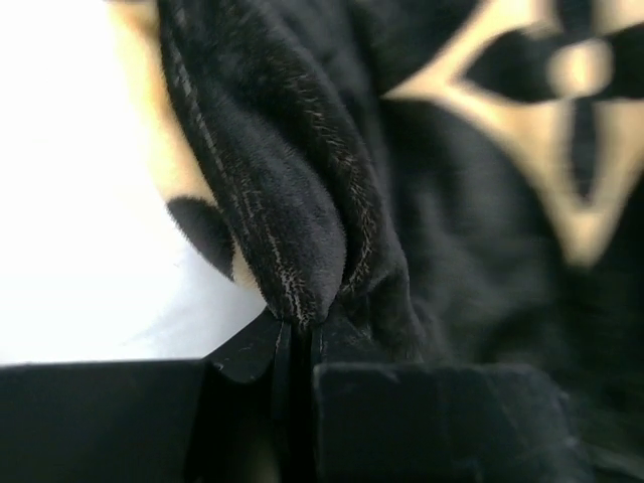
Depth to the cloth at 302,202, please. 124 millimeters
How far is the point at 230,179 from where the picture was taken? 123 millimeters
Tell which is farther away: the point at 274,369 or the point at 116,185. the point at 116,185
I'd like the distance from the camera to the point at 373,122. 171 millimeters
